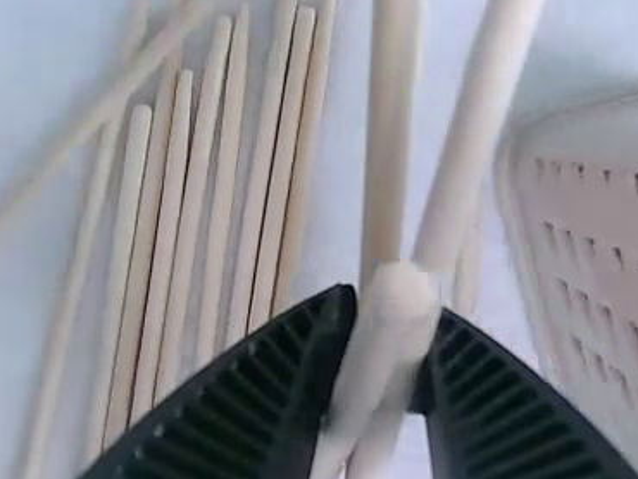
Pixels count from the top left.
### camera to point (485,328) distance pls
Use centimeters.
23.8 centimeters.

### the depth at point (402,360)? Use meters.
0.123 meters.

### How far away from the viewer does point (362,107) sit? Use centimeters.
23.6 centimeters.

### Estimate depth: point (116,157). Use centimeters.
22.9 centimeters.

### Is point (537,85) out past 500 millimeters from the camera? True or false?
False.

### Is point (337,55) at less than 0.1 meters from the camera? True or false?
False.

